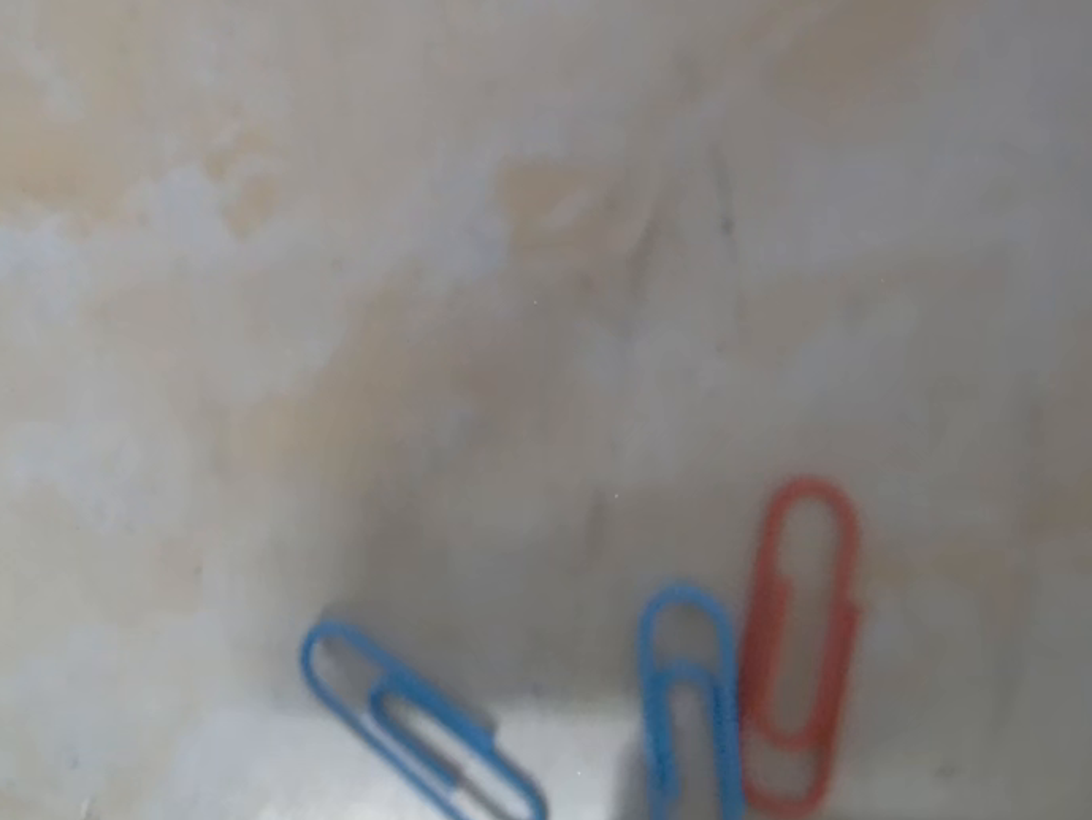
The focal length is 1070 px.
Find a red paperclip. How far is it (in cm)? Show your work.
Position in the image: (796, 494)
Endpoints: (768, 812), (825, 479)
Span in pixels = sqrt((825 - 768)**2 + (812 - 479)**2) = 338 px
Real span ~ 2.7 cm
Distance from the camera = focal length * real span / span in pixels = 1070 * 2.7 / 338 = 8.5 cm
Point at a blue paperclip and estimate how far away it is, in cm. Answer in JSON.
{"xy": [680, 671], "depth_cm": 8.9}
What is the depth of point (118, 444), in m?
0.111
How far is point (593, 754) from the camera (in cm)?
9.4
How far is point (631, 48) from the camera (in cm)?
8.3
